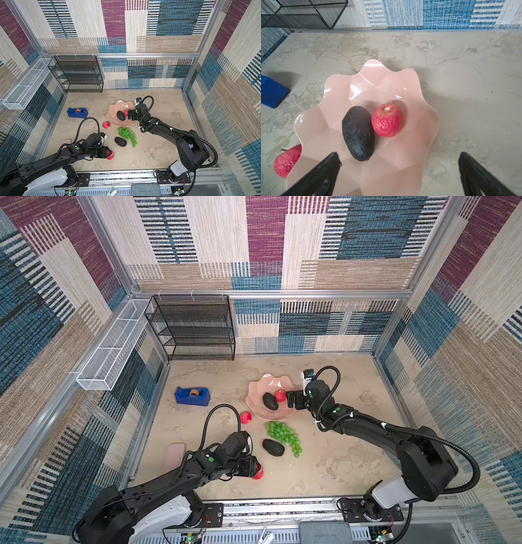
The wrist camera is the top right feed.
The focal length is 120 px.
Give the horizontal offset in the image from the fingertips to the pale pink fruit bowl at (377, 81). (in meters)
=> left by 0.045
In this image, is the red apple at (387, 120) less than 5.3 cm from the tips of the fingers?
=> No.
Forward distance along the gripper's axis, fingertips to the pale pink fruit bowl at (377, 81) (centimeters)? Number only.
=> 19.5
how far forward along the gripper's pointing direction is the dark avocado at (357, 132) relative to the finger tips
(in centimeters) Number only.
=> 9.2
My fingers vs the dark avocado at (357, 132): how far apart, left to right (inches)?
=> left by 2.6
